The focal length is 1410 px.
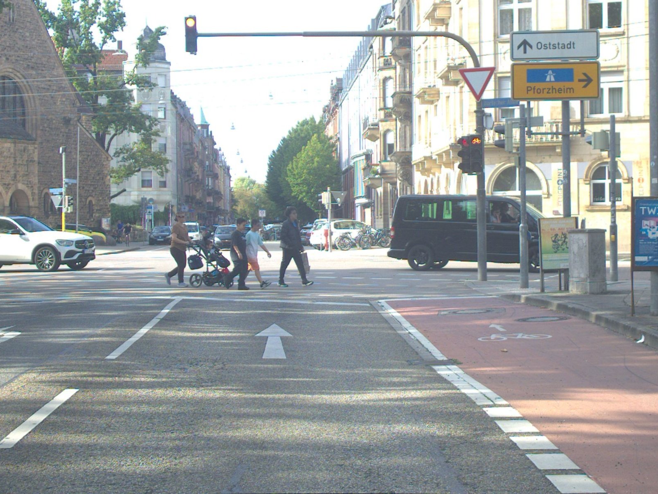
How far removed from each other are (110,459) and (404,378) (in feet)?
16.2

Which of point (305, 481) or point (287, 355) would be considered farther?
point (287, 355)

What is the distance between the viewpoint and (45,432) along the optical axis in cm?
971

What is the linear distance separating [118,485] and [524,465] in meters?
2.43

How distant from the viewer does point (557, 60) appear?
2392cm

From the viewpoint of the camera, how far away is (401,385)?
1250cm

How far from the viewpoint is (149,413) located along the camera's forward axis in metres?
10.7

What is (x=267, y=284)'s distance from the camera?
29.0 m

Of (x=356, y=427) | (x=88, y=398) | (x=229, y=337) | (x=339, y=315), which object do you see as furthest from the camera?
(x=339, y=315)

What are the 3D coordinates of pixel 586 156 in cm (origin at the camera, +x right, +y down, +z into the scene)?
(1101, -384, 6040)

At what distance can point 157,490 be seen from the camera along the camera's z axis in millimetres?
7738

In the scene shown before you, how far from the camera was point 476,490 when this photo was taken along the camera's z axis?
7730 millimetres

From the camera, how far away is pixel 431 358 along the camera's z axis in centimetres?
1531

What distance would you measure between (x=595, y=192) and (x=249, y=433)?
52.1 m

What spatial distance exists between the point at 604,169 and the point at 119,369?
48680mm

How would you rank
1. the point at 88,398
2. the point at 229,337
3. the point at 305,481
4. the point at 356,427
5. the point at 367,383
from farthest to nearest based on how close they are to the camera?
the point at 229,337, the point at 367,383, the point at 88,398, the point at 356,427, the point at 305,481

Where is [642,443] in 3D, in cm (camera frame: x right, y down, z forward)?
(206, 128, 925)

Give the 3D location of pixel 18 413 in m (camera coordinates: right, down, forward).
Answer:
(-2.32, 1.24, 10.52)

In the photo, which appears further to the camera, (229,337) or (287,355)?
(229,337)

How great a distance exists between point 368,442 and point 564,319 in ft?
33.1

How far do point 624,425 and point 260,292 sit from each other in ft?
55.2

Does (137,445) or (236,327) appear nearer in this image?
(137,445)

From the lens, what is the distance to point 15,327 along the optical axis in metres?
19.1
